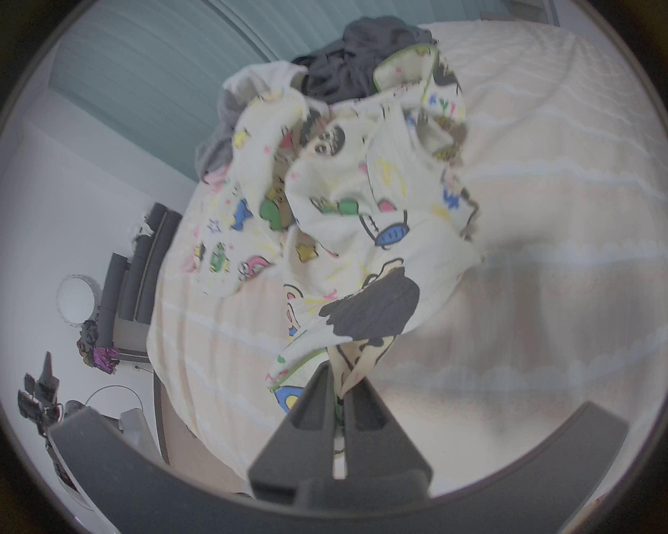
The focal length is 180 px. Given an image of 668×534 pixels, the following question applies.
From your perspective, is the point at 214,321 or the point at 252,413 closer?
the point at 252,413

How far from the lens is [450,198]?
7.7 cm

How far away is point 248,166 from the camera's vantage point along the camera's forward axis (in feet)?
0.43

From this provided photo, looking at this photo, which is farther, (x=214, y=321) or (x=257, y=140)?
(x=214, y=321)

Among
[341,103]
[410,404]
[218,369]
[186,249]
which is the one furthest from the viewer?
[186,249]

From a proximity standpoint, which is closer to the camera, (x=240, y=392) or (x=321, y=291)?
(x=321, y=291)

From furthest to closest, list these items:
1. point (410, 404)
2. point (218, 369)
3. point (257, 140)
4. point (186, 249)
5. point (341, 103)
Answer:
point (186, 249)
point (218, 369)
point (341, 103)
point (257, 140)
point (410, 404)

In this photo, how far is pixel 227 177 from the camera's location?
22.4 cm

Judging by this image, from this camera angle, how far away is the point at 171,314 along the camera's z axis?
32.7 cm

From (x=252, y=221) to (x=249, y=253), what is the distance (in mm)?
35

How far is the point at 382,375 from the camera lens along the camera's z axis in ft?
0.35

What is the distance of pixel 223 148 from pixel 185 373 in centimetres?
37.1

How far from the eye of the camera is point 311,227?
0.397ft

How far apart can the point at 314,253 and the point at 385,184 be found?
7.5 cm

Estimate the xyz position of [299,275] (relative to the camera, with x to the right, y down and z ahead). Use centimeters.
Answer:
(-2.5, 0.6, 12.8)

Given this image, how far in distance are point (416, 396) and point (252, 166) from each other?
0.683 ft

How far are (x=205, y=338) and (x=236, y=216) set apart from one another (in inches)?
7.15

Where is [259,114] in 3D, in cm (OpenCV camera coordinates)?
(-6.5, -13.3, 12.1)

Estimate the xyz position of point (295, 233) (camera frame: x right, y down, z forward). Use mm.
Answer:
(-30, -26, 139)

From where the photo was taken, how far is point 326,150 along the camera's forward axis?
0.457ft

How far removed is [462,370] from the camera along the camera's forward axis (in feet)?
0.28

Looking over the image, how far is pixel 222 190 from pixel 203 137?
1.77 meters

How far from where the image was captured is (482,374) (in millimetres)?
77
